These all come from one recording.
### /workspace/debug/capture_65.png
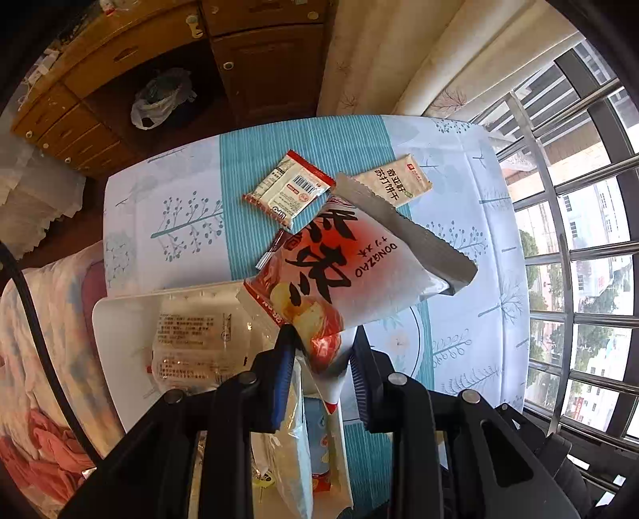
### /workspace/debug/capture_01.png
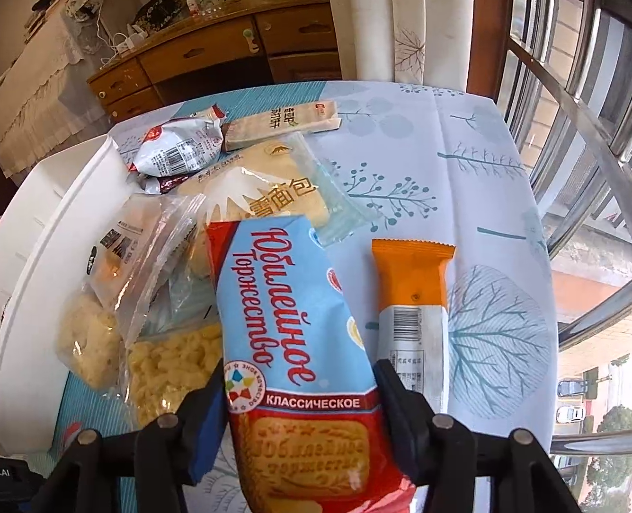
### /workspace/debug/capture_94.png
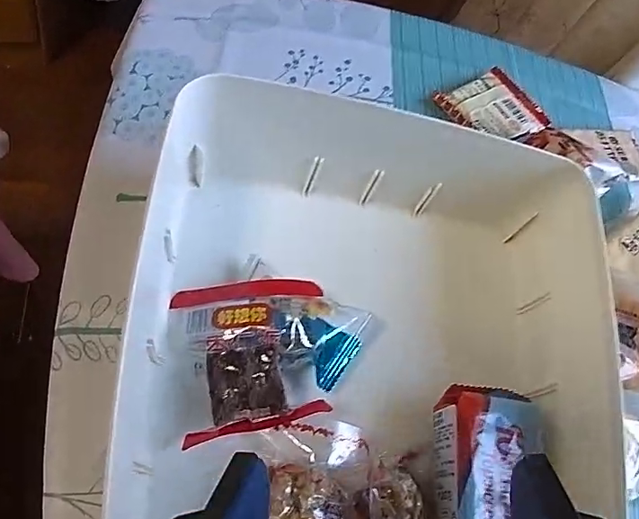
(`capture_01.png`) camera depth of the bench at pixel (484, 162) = 8.9 in
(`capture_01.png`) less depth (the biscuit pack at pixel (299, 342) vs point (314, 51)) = the biscuit pack at pixel (299, 342)
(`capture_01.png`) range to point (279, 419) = 3.0 in
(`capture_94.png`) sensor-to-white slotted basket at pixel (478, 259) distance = 14.5 in
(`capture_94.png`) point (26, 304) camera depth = 35.0 in
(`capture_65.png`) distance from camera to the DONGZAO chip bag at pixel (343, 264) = 4.1 in
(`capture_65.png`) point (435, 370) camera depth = 11.5 in
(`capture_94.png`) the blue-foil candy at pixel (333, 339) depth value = 11.8 in
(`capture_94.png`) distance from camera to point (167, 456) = 10.6 in
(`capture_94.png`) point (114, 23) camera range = 46.4 in
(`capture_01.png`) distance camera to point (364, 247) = 7.8 in
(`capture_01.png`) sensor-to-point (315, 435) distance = 2.9 in
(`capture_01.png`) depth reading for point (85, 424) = 5.9 in
